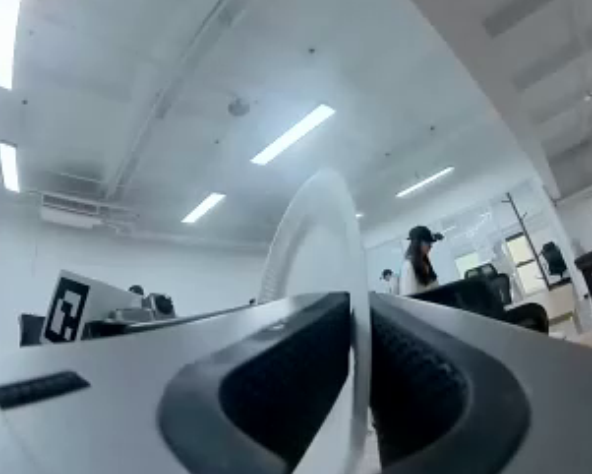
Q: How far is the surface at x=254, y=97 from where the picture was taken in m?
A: 3.63 meters
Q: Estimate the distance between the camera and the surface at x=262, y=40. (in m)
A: 2.72 meters
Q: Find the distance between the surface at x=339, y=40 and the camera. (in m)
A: 2.80 meters
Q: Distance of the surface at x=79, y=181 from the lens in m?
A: 4.50 meters
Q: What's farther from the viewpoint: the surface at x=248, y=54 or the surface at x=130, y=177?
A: the surface at x=130, y=177
